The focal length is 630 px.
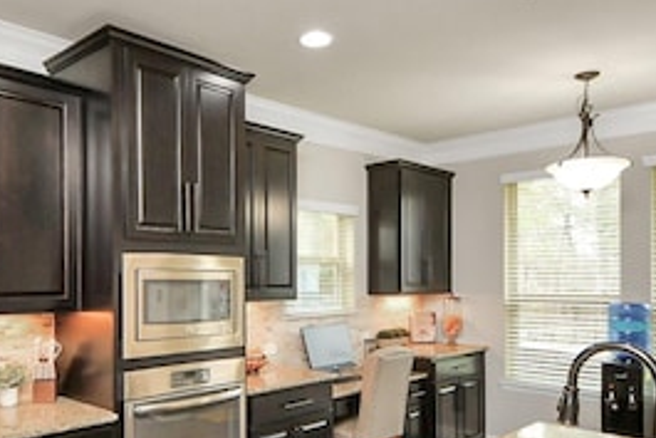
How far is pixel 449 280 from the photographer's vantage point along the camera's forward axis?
19.4ft

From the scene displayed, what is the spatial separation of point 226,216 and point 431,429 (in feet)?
8.74

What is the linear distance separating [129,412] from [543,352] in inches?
151

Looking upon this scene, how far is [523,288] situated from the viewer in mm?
5555

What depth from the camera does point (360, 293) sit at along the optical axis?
530 centimetres

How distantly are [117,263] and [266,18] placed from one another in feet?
4.51

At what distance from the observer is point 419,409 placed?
4785 mm

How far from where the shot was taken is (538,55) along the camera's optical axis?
3.80m

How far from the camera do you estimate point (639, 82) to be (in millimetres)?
4414

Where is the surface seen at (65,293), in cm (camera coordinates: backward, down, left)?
(-279, 36, 124)

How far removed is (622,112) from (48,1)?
13.6ft

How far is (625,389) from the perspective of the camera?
179 inches

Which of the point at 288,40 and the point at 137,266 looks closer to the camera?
the point at 137,266

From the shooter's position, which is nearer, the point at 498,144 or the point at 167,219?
the point at 167,219

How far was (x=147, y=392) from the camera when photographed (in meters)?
2.73

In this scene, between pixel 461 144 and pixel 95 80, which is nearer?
pixel 95 80

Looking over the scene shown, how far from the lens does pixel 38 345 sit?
2898 mm

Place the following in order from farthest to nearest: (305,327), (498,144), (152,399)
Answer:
(498,144) > (305,327) > (152,399)

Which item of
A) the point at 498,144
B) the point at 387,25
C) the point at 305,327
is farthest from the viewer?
the point at 498,144

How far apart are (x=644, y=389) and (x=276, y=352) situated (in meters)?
2.59

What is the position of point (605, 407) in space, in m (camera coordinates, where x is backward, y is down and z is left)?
(-4.62, 1.38, -1.95)

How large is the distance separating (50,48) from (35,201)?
92cm

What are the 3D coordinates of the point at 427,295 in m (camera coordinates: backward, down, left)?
(-5.89, 0.75, -0.88)
